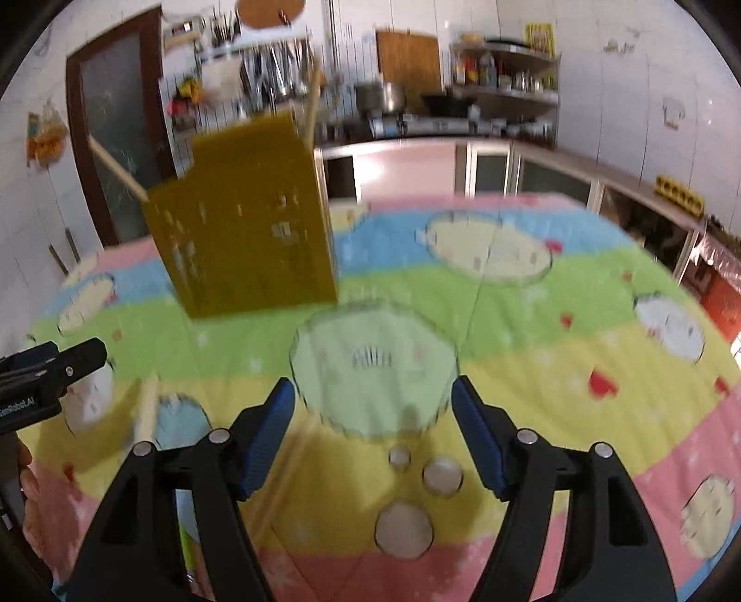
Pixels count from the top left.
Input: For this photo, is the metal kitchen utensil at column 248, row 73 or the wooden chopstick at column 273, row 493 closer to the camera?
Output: Pretty sure it's the wooden chopstick.
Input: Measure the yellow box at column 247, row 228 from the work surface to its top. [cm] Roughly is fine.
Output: I'd say 14 cm.
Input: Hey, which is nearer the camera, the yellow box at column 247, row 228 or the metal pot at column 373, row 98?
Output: The yellow box is the nearer one.
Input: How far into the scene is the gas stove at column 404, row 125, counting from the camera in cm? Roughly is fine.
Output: Estimated at 105 cm.
